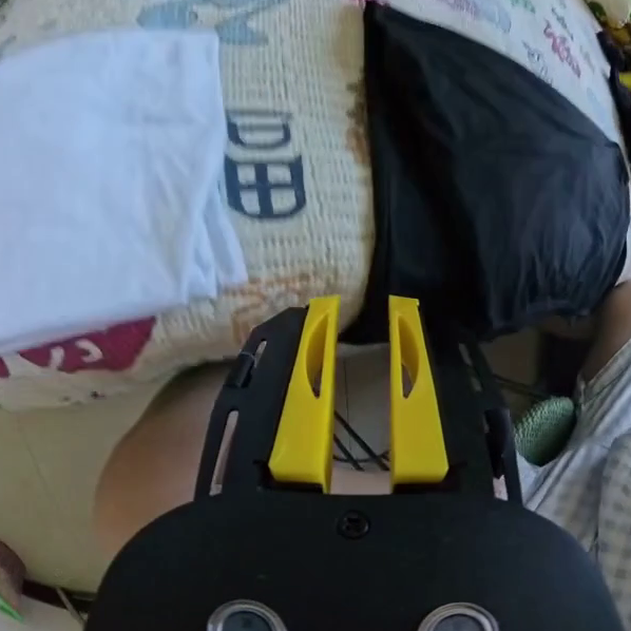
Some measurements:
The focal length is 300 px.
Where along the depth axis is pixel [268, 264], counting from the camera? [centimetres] 17.4cm
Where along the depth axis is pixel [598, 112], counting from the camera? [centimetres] 33.2cm
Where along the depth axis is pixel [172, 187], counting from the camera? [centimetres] 14.0cm
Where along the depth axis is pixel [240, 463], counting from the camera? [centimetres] 6.8cm
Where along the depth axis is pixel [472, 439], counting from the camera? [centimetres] 6.4cm
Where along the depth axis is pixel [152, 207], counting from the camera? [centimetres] 13.5cm
